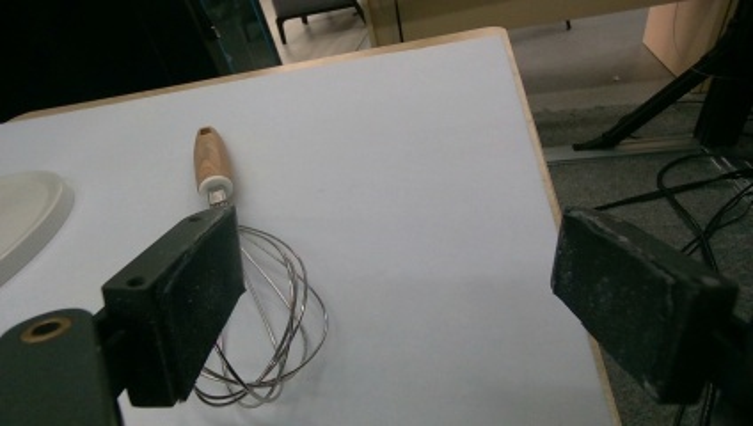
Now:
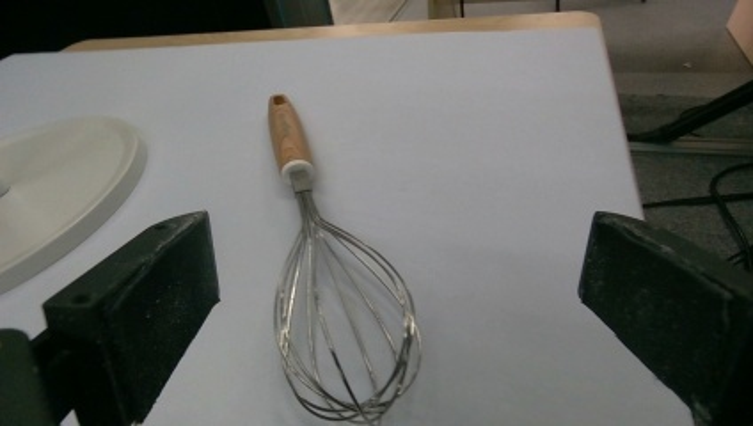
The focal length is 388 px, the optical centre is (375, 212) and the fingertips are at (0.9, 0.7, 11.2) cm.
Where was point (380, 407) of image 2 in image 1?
[268, 385]
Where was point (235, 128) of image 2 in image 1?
[164, 164]
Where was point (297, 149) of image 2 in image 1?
[215, 167]
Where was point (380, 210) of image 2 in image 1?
[298, 211]
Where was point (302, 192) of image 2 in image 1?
[218, 204]
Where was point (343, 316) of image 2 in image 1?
[256, 313]
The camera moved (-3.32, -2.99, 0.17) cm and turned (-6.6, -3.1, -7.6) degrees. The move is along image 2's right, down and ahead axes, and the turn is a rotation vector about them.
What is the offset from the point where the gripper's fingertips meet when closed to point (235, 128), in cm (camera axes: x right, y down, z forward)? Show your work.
Match in image 1: (164, 164)
Lens distortion: small
Without the rotation = (164, 164) rotated by (6.6, 3.1, 7.6) degrees = (197, 93)
Disparity in x = 197 - 235 = -38 px
Pixels from centre = 197 - 375 = -178 px
Depth = (focal length * move right - pixels from centre * move ahead) / disparity = (388 * (-3.32) - (-178) * 0.17) / (-38) = (-1288.16 - (-30.26)) / (-38) = -1257.9 / (-38) = 33.1 cm
Right of the camera = (x - centre x) * depth / focal length = (235 - 375) * 33.1 / 388 = -11.9 cm
Down from the camera = (y - centre y) * depth / focal length = (128 - 212) * 33.1 / 388 = -7.2 cm
From the fingertips = (right, down, depth) - fingertips = (-11.9, -7.2, 33.1) - (0.9, 0.7, 11.2) = (-12.8, -7.9, 21.9) cm
Between the fingers? no
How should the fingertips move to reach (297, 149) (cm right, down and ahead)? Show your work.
Match in image 1: (215, 167)
Lens distortion: small
Without the rotation = (215, 167) rotated by (6.6, 3.1, 7.6) degrees = (246, 103)
Disparity in x = 246 - 297 = -51 px
Pixels from centre = 246 - 375 = -129 px
Depth = (focal length * move right - pixels from centre * move ahead) / disparity = (388 * (-3.32) - (-129) * 0.17) / (-51) = (-1288.16 - (-21.93)) / (-51) = -1266.23 / (-51) = 24.8 cm
Right of the camera = (x - centre x) * depth / focal length = (297 - 375) * 24.8 / 388 = -5.0 cm
Down from the camera = (y - centre y) * depth / focal length = (149 - 212) * 24.8 / 388 = -4.0 cm
From the fingertips = (right, down, depth) - fingertips = (-5.0, -4.0, 24.8) - (0.9, 0.7, 11.2) = (-5.9, -4.7, 13.6) cm
Between the fingers? no
